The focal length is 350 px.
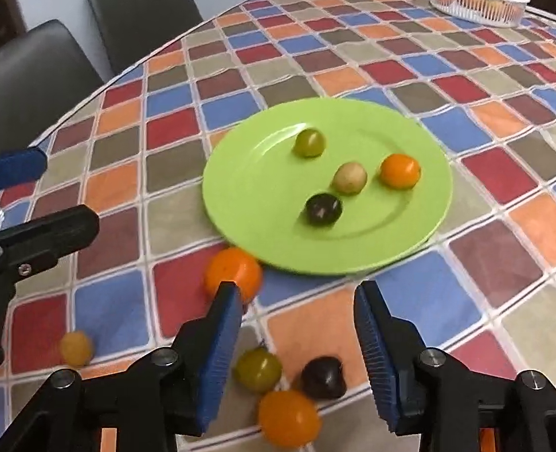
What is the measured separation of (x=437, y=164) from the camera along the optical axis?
0.295 meters

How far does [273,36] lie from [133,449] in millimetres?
648

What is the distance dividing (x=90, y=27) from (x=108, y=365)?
1.075 meters

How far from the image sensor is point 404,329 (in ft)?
0.303

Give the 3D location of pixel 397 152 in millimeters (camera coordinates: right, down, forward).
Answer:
(116, -70, 324)

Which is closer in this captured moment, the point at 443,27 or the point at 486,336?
the point at 486,336

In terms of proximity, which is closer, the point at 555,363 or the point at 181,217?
the point at 555,363

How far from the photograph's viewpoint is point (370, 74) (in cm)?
44.8

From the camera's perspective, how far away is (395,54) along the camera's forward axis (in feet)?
1.598

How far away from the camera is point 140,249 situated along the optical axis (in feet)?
0.968

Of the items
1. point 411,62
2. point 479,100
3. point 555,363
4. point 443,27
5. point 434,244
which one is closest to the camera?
point 555,363

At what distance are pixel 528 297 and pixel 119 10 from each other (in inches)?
46.95

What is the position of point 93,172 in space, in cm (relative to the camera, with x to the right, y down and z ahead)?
(-22.0, -5.9, 37.5)

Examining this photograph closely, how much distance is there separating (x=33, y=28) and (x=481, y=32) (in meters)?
1.098

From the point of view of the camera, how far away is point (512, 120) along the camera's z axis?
358mm

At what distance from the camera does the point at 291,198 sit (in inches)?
12.10

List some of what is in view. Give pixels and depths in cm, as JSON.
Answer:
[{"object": "green plate", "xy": [258, 196], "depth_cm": 31.2}]

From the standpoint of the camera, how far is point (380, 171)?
0.295 metres
